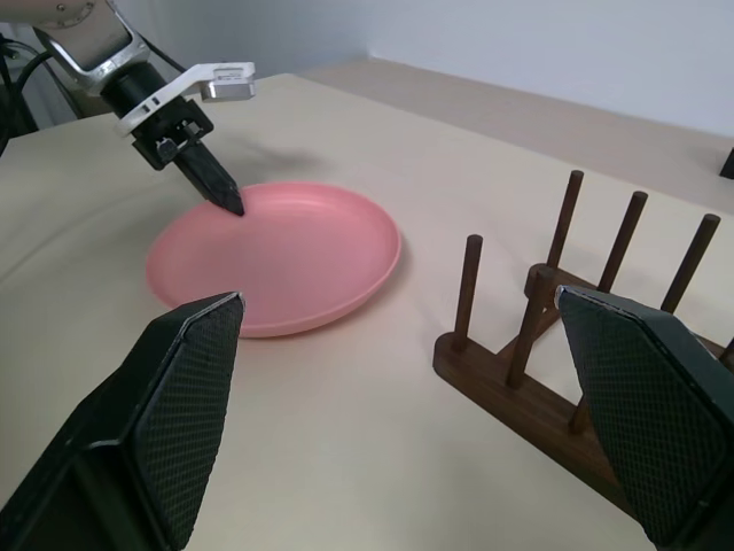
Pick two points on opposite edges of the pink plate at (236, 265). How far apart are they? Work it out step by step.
Physical size ≈ 19.0 cm
Opposite edges: (148, 280), (400, 238)
Size in the image = √((400 - 148)² + (280 - 238)²) = 255 px
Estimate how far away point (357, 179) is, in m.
0.493
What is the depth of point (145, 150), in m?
0.378
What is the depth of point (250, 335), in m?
0.291
